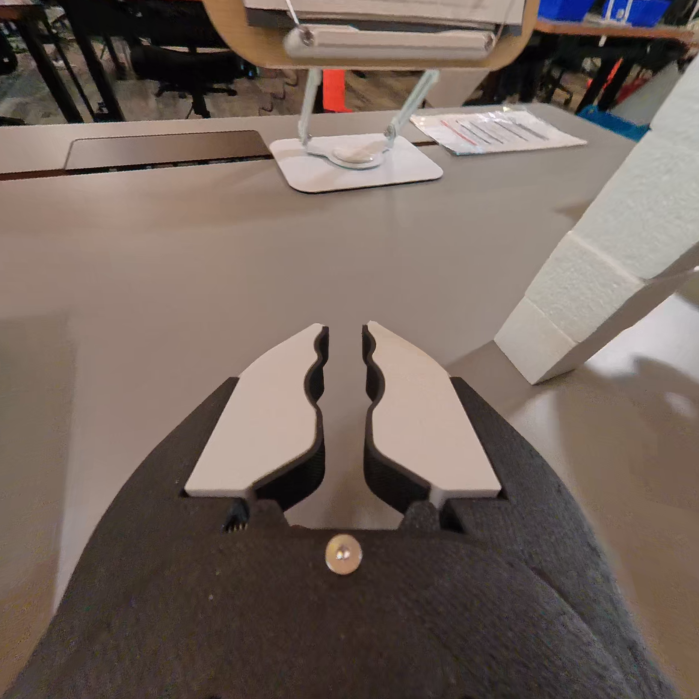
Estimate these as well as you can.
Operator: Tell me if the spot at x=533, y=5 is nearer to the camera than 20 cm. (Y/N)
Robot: N
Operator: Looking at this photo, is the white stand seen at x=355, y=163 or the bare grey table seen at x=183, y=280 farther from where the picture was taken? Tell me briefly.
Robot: The white stand is further.
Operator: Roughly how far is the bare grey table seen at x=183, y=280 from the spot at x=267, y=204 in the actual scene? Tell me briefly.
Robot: They're about 15.0 cm apart.
